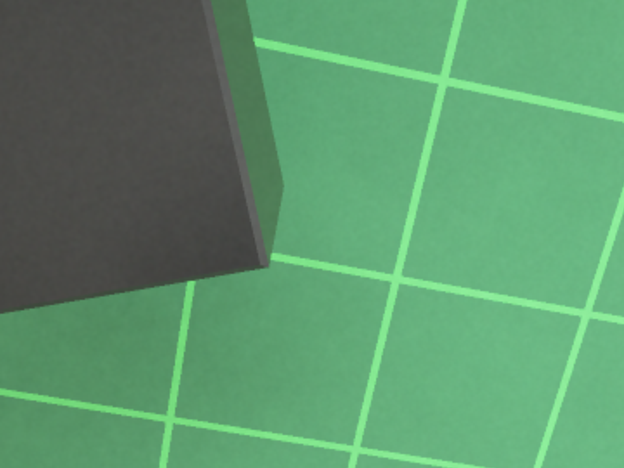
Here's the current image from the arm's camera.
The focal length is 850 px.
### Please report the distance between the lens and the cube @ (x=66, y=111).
Roughly 117 mm.

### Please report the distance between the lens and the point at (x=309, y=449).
Roughly 190 mm.

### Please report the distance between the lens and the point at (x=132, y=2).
Roughly 113 mm.

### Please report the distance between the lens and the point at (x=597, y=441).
Roughly 189 mm.

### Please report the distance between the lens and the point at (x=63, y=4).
Roughly 113 mm.

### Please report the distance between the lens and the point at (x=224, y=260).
Roughly 124 mm.

